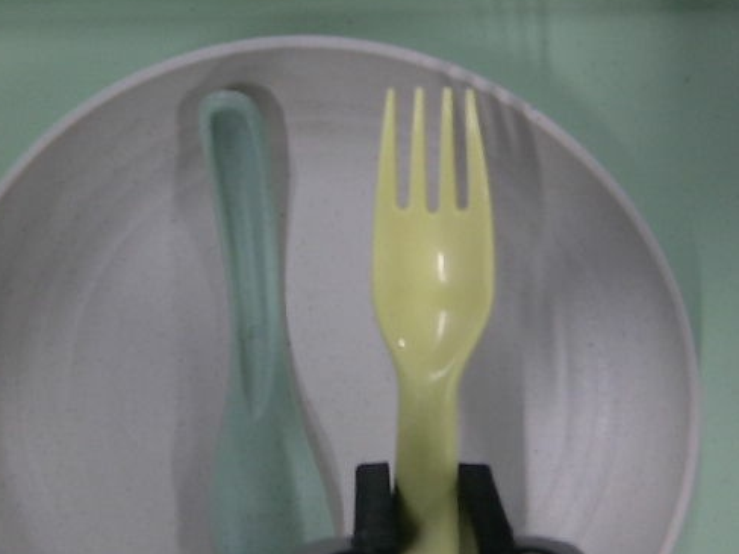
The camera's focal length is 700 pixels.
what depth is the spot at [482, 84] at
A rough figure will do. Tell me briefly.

Its depth is about 17 cm.

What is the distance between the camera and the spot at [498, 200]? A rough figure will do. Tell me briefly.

19 cm from the camera.

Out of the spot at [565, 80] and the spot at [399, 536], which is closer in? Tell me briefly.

The spot at [399, 536] is closer.

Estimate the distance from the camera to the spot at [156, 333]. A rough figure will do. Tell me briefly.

It's 20 cm away.

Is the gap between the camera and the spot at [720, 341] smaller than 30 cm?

yes

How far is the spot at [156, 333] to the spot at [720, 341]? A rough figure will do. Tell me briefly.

16 cm or so.

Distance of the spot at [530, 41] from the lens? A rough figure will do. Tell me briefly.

Its depth is about 19 cm.

